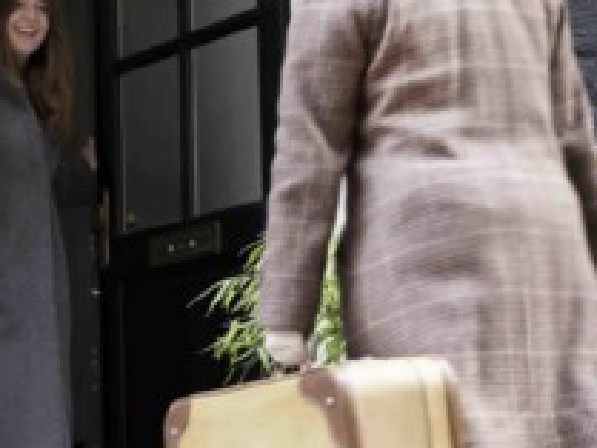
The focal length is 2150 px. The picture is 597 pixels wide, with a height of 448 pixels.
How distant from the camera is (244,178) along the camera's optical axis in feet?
24.2

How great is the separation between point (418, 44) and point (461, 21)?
82mm

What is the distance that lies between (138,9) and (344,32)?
14.5 feet

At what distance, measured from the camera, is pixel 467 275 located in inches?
137

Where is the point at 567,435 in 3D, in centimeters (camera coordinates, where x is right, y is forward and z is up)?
(43, 351, -34)

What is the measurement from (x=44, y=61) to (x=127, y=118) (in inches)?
20.8

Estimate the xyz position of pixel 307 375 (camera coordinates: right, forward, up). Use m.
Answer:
(0.01, 3.40, -0.24)

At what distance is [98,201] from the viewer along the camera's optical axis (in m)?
8.07

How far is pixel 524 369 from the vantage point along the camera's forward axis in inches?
137

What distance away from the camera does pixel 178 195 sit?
7.66 m

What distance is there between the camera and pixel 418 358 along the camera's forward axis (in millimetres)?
3400

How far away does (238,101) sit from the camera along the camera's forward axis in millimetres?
7362

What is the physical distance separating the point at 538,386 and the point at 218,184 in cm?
408

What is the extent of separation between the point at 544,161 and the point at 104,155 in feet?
15.2

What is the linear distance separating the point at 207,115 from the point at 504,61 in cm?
400

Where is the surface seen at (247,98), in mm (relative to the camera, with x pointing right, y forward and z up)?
(-175, 7309, 427)

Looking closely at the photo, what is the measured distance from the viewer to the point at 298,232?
11.7 feet

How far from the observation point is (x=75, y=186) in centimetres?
793
